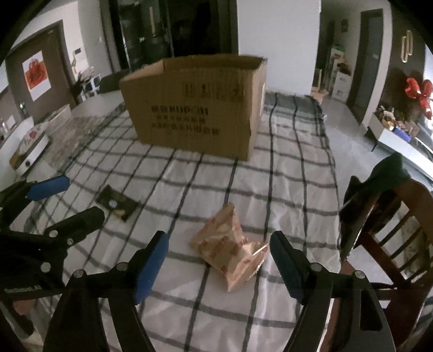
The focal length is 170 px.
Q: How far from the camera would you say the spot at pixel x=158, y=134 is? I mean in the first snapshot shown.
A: 29.3 cm.
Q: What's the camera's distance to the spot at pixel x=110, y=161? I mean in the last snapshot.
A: 30.8 cm.
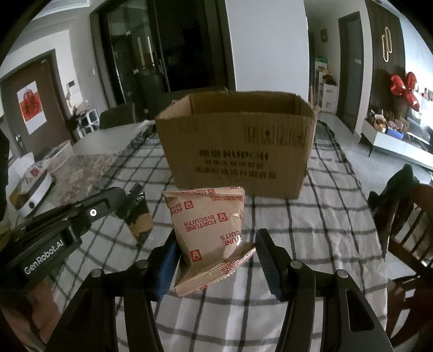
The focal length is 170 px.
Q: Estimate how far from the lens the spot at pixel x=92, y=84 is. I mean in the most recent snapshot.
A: 144.2 cm.
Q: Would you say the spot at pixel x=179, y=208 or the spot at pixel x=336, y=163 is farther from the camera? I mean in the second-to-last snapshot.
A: The spot at pixel x=336, y=163.
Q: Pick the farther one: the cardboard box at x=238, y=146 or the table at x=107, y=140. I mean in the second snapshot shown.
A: The table.
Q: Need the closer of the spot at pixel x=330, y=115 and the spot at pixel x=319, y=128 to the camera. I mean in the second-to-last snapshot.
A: The spot at pixel x=319, y=128.
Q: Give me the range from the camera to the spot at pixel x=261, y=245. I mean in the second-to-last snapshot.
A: 15.3 cm.
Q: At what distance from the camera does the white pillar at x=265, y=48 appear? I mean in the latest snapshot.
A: 94.7 cm.
